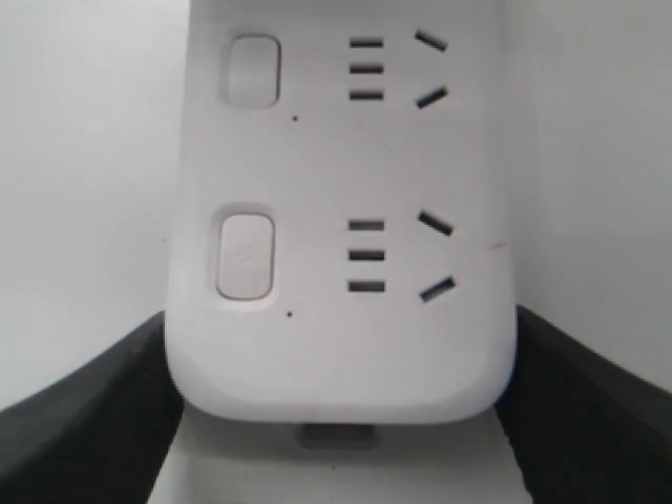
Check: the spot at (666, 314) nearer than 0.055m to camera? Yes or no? No.
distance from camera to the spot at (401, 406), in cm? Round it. About 10cm.
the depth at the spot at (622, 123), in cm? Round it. About 15cm.
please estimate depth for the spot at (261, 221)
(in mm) About 108mm.
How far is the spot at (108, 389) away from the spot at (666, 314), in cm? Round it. About 13cm.
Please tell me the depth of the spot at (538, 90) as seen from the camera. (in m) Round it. About 0.15m.
